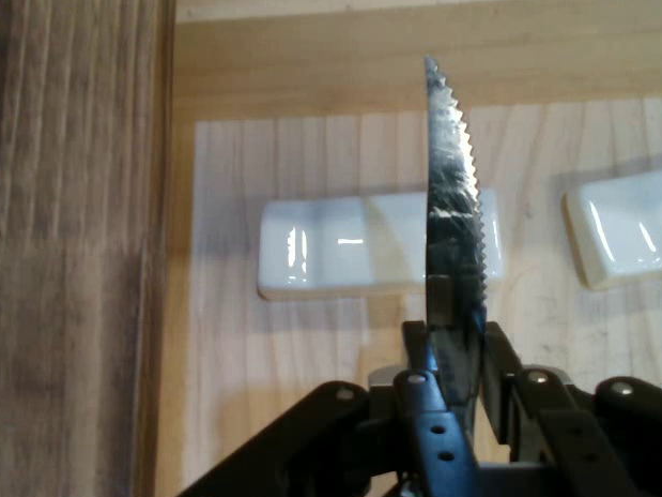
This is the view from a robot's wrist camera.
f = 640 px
**Next: depth of the surface at (134, 265) minus depth of the knife @ (452, 221). (Unit: cm)**
The distance from the camera to the surface at (134, 265) exceeds that to the knife @ (452, 221) by 2.7 centimeters.

**Under 20 centimeters from the camera, the surface at (197, 75)?**
No.

**Let me know whether the surface at (565, 419) is farther from the camera than 5 centimeters.**
Yes.

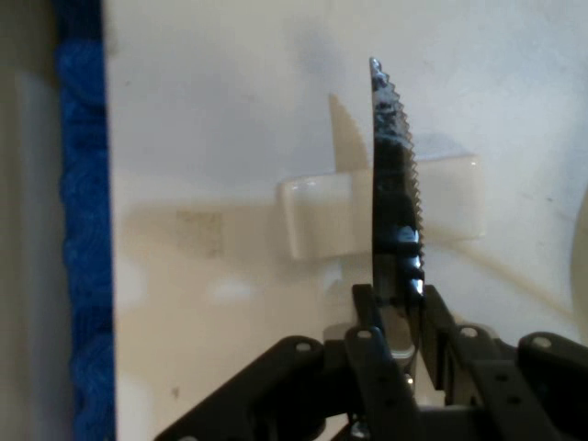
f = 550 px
**Under 30 centimeters from the camera, the serrated knife @ (396, 194)?**
Yes.

**Let me know whether the surface at (167, 243) is farther from the camera than 44 centimeters.**
No.

